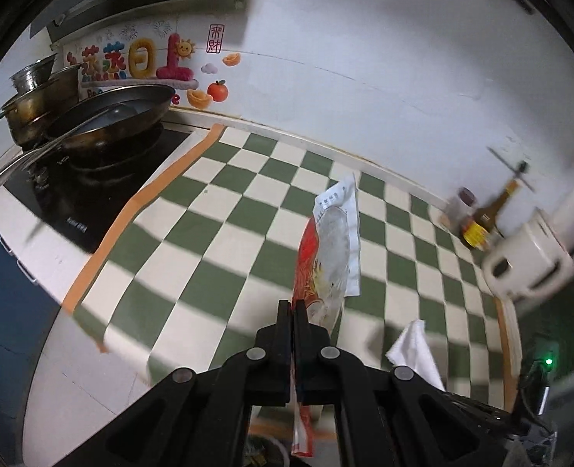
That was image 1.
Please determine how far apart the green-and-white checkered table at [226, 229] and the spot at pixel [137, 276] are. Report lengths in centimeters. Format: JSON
{"result_cm": 19.4}
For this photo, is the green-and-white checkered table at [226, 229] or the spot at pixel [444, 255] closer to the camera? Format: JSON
{"result": "green-and-white checkered table at [226, 229]"}
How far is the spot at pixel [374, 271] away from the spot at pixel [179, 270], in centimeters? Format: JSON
{"result_cm": 38.2}
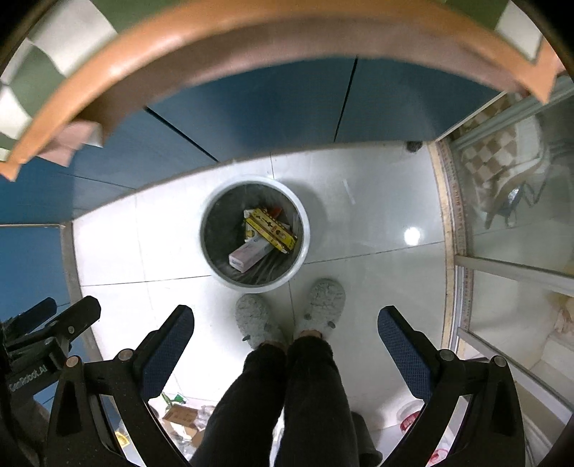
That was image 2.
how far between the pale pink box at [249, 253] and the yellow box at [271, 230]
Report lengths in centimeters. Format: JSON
{"result_cm": 8.8}
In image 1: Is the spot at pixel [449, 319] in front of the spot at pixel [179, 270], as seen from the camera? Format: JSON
{"result": false}
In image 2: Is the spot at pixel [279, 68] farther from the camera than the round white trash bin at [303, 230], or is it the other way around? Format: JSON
{"result": "round white trash bin at [303, 230]"}
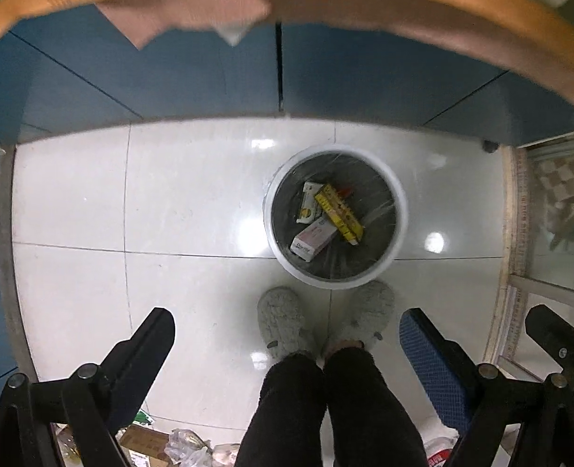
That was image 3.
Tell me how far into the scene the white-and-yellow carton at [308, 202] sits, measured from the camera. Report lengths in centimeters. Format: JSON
{"result_cm": 62.8}
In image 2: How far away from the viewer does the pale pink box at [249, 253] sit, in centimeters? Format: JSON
{"result_cm": 54.7}
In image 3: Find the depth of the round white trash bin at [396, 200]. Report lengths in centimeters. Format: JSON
{"result_cm": 48.6}
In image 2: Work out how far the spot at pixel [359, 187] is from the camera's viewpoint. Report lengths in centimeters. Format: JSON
{"result_cm": 70.3}
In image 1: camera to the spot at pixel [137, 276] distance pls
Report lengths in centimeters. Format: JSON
{"result_cm": 33.7}
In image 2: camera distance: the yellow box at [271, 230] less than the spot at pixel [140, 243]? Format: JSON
{"result": true}
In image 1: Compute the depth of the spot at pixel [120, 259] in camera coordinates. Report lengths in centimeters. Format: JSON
{"result_cm": 34.1}
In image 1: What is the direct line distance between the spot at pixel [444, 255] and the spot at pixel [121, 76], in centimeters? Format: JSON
{"result_cm": 124.4}
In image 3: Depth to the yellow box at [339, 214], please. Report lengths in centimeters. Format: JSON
{"result_cm": 59.3}
